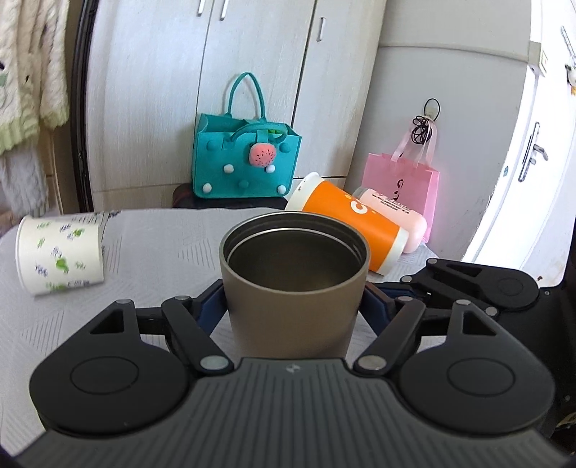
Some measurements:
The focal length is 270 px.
The point at (136, 120) appears at a camera distance of sixty-five centimetres.
The point at (163, 185) has a depth from the camera of eighty centimetres.
The camera sees the point at (311, 166) at a depth of one hundred nine centimetres.
The teal bag @ (245, 158) and the point at (230, 103) sit about twenty centimetres from each other.
Comparing the point at (333, 128) with the point at (230, 103), the object at greater depth is the point at (333, 128).
